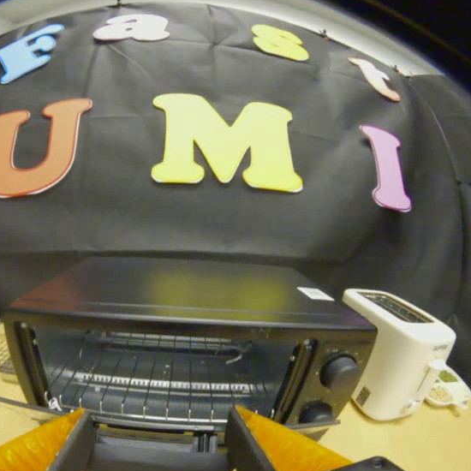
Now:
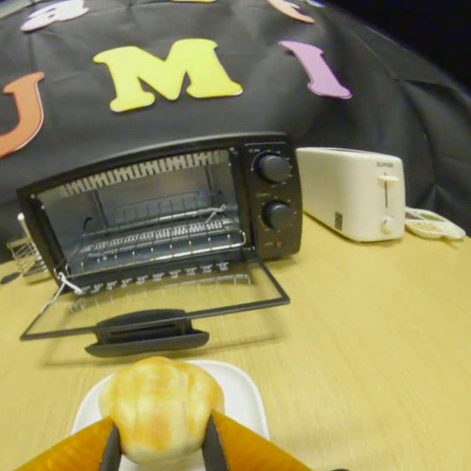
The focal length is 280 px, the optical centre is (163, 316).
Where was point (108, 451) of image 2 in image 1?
on the gripper
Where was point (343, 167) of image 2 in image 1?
[398, 345]
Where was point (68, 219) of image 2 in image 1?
[63, 342]
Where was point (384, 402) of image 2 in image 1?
out of view
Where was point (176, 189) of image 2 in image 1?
hidden
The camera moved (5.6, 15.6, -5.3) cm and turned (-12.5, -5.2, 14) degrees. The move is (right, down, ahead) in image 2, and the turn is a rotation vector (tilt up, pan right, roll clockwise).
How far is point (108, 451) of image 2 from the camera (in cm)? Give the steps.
Match in image 1: it moves with the camera, so can't triangulate
Estimated depth ≈ 10.6 cm
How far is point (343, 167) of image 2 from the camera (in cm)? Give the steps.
Match in image 1: (398, 345)
Lens distortion: too large to triangulate
Estimated depth ≈ 27.7 cm
